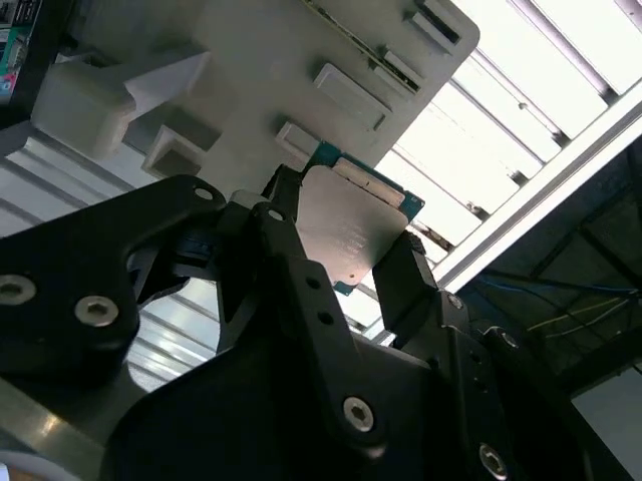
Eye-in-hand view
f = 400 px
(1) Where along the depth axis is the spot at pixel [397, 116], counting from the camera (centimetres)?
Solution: roughly 28.3 centimetres
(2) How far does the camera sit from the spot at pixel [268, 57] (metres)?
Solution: roughly 0.266 metres
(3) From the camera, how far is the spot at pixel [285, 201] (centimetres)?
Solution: roughly 12.7 centimetres
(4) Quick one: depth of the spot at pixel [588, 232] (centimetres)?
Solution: roughly 120.7 centimetres
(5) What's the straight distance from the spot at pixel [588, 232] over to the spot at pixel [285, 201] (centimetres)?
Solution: roughly 136.5 centimetres
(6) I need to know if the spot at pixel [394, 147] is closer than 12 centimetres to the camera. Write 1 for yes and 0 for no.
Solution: 0
